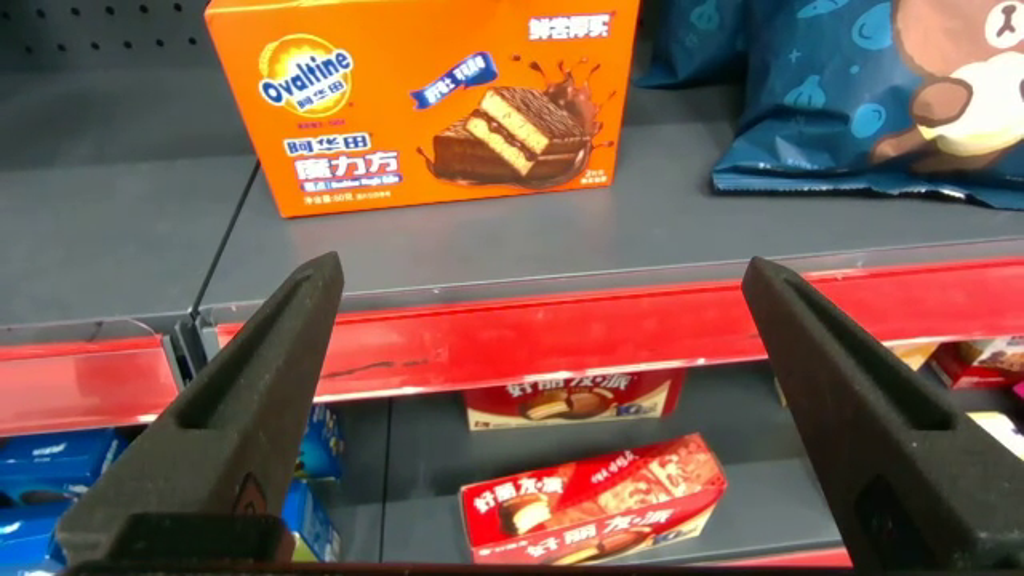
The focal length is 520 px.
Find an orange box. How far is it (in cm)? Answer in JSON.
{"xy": [418, 101], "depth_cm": 27.6}
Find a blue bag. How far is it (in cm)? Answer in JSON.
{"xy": [884, 112], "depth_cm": 27.9}
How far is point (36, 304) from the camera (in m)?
0.259
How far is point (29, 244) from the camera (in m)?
0.288
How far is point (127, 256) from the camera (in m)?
0.282
